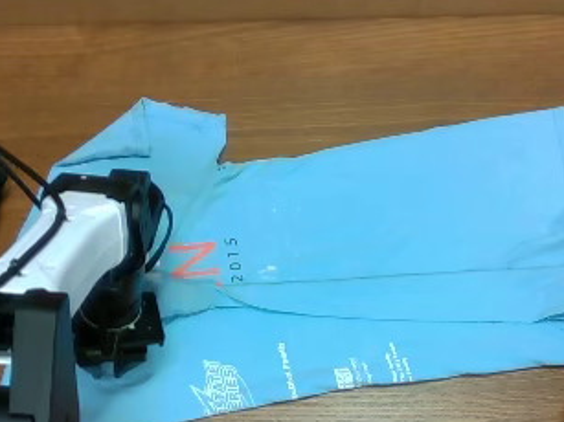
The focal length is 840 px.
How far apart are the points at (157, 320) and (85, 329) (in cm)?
7.3
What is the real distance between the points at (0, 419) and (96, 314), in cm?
29.1
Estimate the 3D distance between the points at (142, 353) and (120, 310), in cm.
7.0
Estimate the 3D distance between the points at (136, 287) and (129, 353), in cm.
9.4
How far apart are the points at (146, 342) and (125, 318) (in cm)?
4.1
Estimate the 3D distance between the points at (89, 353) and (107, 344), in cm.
2.0
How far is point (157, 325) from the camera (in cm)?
84.9
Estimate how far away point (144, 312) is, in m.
0.856
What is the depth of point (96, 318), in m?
0.797
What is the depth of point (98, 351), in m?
0.822
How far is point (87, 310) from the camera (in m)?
0.798
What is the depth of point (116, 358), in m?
0.840
